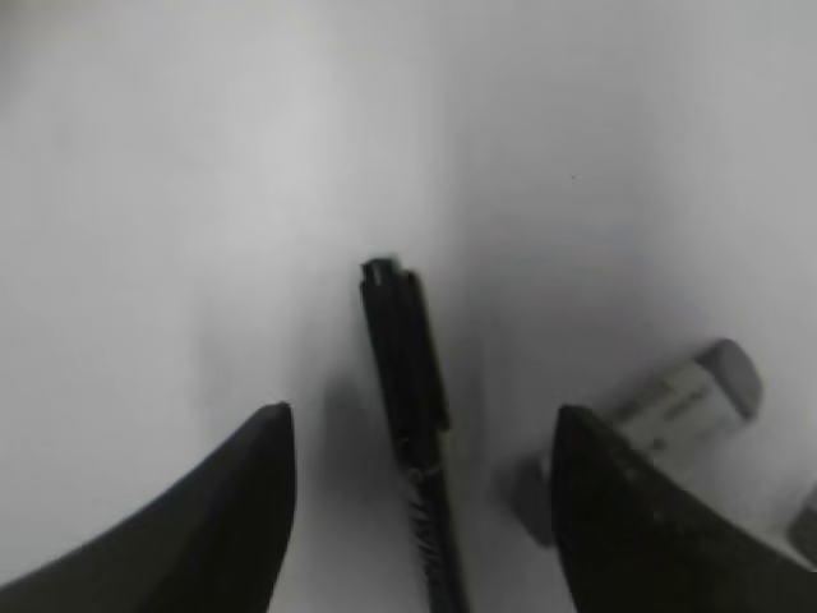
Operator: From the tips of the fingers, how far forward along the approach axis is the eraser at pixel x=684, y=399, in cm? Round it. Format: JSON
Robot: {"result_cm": 3}
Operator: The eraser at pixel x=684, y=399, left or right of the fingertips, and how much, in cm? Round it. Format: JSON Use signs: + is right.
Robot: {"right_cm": 6}
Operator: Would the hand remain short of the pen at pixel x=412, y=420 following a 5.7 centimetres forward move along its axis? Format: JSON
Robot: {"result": false}
